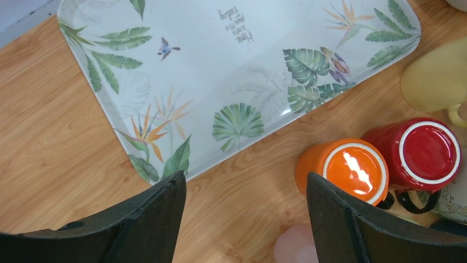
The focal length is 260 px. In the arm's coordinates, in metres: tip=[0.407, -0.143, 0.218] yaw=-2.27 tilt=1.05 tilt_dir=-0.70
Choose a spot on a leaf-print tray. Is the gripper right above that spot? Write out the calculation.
Leaf-print tray: pixel (206, 70)
Where the gripper would land: (243, 183)
Error right in the image: about -0.054 m
Error up in the image: about 0.154 m
Image right, in the arm's axes = (cos(yaw), sin(yaw)) = (cos(-2.27), sin(-2.27)) = (-0.644, -0.765)
Image up, in the arm's axes = (-sin(yaw), cos(yaw)) = (0.765, -0.644)
Move = error right * image right + error up * image up = -0.054 * (-0.644, -0.765) + 0.154 * (0.765, -0.644) = (0.153, -0.058) m
Goal = tip + move = (0.407, -0.143) + (0.153, -0.058) = (0.560, -0.201) m
Distance to move = sqrt(0.153^2 + (-0.058)^2) = 0.164 m
Lined up (within 0.02 m)? 0.164 >= 0.02, so no
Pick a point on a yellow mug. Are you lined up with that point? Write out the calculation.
Yellow mug: pixel (442, 78)
Where the gripper would land: (243, 183)
Error right in the image: about 0.247 m
Error up in the image: about 0.133 m
Image right, in the arm's axes = (cos(yaw), sin(yaw)) = (cos(-2.27), sin(-2.27)) = (-0.644, -0.765)
Image up, in the arm's axes = (-sin(yaw), cos(yaw)) = (0.765, -0.644)
Move = error right * image right + error up * image up = 0.247 * (-0.644, -0.765) + 0.133 * (0.765, -0.644) = (-0.057, -0.275) m
Goal = tip + move = (0.407, -0.143) + (-0.057, -0.275) = (0.350, -0.418) m
Distance to move = sqrt((-0.057)^2 + (-0.275)^2) = 0.281 m
Lined up (within 0.02 m)? 0.281 >= 0.02, so no
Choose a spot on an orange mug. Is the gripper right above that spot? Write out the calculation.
Orange mug: pixel (345, 159)
Where the gripper would land: (243, 183)
Error right in the image: about 0.108 m
Error up in the image: about 0.025 m
Image right, in the arm's axes = (cos(yaw), sin(yaw)) = (cos(-2.27), sin(-2.27)) = (-0.644, -0.765)
Image up, in the arm's axes = (-sin(yaw), cos(yaw)) = (0.765, -0.644)
Move = error right * image right + error up * image up = 0.108 * (-0.644, -0.765) + 0.025 * (0.765, -0.644) = (-0.050, -0.099) m
Goal = tip + move = (0.407, -0.143) + (-0.050, -0.099) = (0.357, -0.242) m
Distance to move = sqrt((-0.050)^2 + (-0.099)^2) = 0.111 m
Lined up (within 0.02 m)? 0.111 >= 0.02, so no
